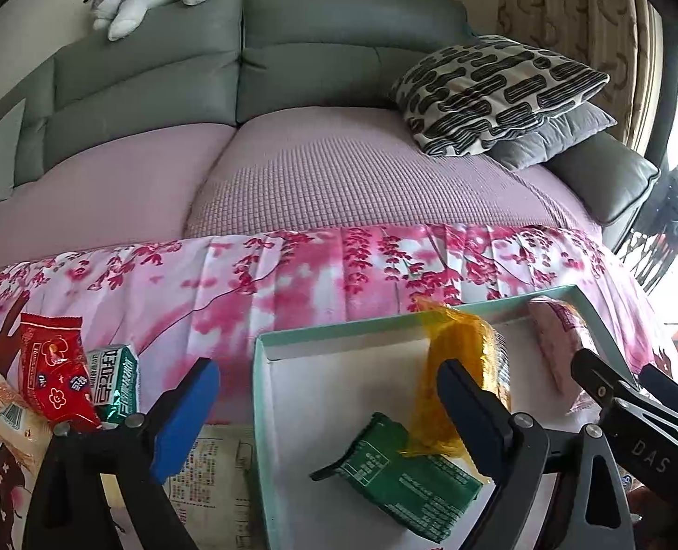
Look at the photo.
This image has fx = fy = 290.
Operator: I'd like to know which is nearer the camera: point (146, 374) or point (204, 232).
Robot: Of point (204, 232) and point (146, 374), the one nearer the lens is point (146, 374).
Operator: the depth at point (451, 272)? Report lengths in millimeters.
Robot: The picture puts point (451, 272) at a depth of 246 millimetres.
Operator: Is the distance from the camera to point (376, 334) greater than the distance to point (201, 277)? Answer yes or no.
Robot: No.
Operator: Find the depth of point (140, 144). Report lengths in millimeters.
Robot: From the viewpoint of this photo, point (140, 144) is 512 millimetres away.
